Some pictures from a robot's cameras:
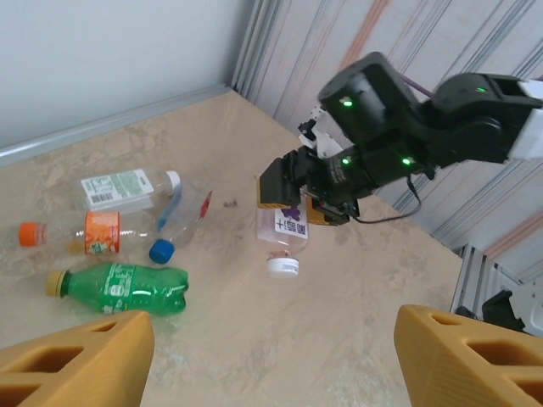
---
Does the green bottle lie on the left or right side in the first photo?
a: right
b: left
b
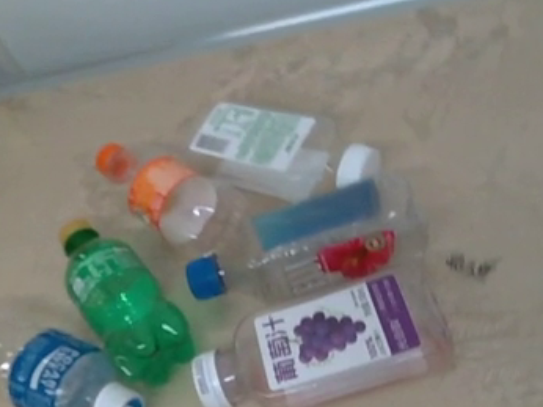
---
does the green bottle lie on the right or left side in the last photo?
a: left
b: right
a
